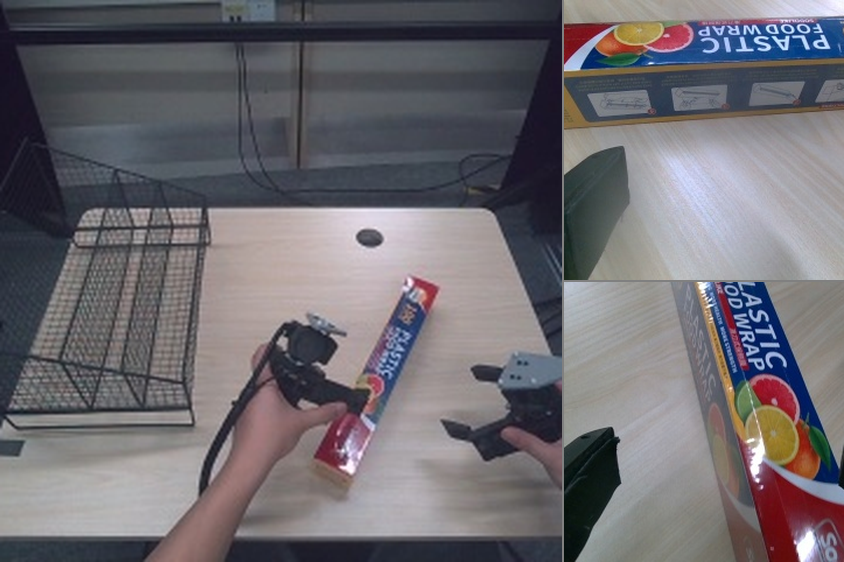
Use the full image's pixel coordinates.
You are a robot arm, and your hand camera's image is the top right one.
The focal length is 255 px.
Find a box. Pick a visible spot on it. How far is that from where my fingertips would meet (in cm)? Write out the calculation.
Where the fingertips would meet: at (739, 154), depth ~ 11.2 cm
Box: at (707, 64), depth ~ 15.2 cm
Forward = object depth - fingertip depth = 15.2 - 11.2 = 4.0 cm
Right of the fingertips ~ -1.7 cm
Down from the fingertips ~ -5.1 cm
Total distance = sqrt(forward**2 + right**2 + down**2) = sqrt(4.0**2 + (-1.7)**2 + (-5.1)**2) = 6.7 cm
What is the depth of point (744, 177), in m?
0.166
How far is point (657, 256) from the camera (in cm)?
13.6
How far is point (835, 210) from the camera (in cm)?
15.5
